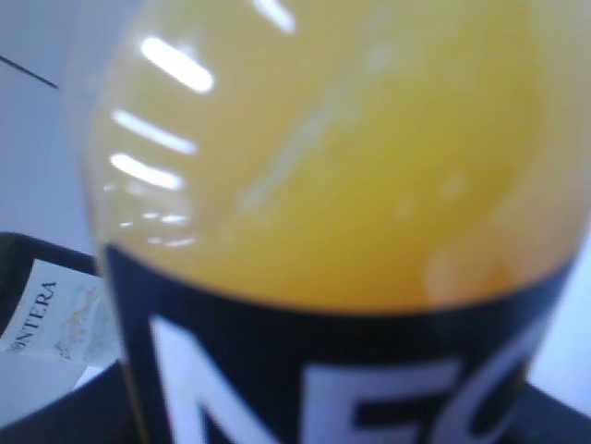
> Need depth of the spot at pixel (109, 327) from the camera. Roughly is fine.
24 cm
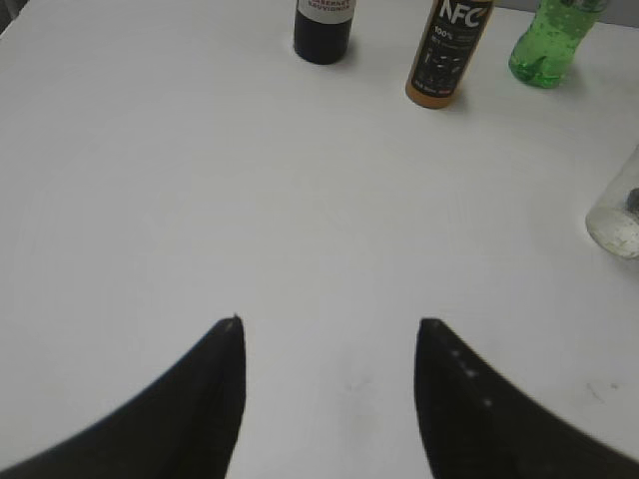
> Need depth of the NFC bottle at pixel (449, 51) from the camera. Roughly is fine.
46 cm
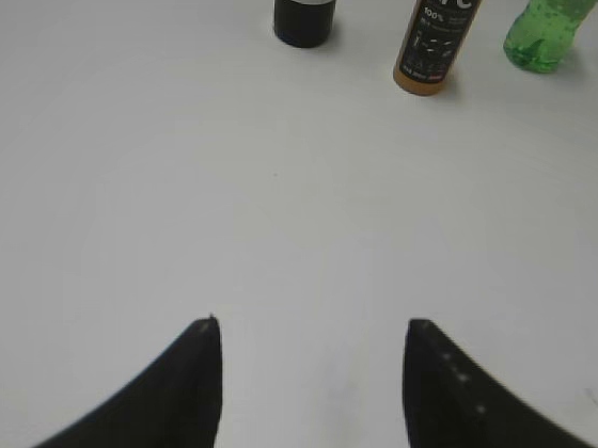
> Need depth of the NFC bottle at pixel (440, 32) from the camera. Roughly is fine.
46 cm
